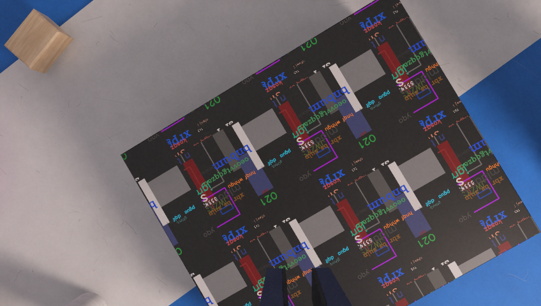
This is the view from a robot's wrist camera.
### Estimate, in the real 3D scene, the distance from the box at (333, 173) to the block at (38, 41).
My estimate is 25.7 centimetres.

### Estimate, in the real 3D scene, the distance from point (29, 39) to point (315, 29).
My estimate is 23.4 centimetres.

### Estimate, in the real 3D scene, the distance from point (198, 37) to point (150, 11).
My estimate is 4.8 centimetres.

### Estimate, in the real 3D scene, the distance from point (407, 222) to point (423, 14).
My estimate is 17.2 centimetres.

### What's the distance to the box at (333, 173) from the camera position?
Maybe 19.5 centimetres.

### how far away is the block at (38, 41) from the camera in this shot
Roughly 24.9 centimetres.

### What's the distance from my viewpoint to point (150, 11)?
I'd estimate 26.2 centimetres.

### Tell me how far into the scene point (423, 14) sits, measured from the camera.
Looks like 25.0 centimetres.

